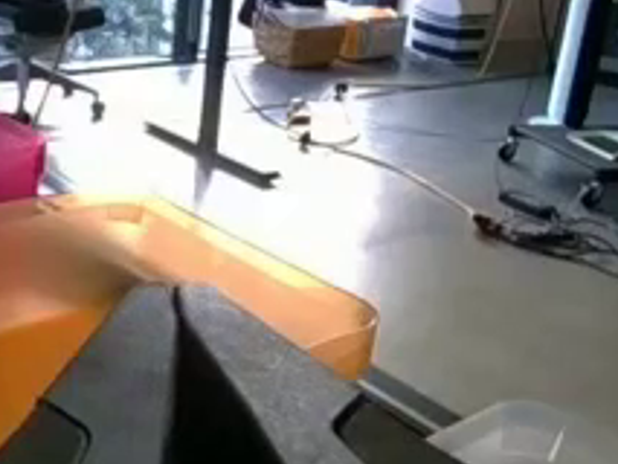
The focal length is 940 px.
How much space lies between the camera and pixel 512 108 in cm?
487.7

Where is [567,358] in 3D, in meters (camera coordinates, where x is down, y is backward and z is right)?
(0.299, -2.496, 0.598)

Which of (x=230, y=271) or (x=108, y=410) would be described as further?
(x=230, y=271)

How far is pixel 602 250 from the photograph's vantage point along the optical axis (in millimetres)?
3205

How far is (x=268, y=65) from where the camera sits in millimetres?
5062

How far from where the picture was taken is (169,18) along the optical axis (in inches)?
177.29

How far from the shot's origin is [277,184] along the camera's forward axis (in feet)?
11.26

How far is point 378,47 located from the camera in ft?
17.95

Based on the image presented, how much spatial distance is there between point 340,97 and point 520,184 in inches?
47.87

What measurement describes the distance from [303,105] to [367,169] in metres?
0.81

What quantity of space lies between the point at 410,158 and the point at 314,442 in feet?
12.65

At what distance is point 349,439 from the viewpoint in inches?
2.84

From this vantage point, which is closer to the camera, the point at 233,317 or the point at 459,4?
the point at 233,317

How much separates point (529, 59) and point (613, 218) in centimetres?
239.7

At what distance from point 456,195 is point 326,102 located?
46.00 inches

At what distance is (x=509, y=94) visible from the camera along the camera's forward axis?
514.7 centimetres

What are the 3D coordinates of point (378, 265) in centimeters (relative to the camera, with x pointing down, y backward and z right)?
(9.3, -287.6, 18.4)

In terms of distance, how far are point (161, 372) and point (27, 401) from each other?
14.17 inches

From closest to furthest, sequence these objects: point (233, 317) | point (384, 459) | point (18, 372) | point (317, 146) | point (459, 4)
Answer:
point (384, 459) → point (233, 317) → point (18, 372) → point (317, 146) → point (459, 4)

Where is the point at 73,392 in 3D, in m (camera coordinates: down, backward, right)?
(0.013, -0.075, -0.019)

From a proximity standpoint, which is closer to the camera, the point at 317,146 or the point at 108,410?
the point at 108,410

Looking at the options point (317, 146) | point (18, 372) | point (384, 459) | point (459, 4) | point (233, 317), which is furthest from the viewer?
point (459, 4)

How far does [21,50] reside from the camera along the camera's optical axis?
3.62 metres
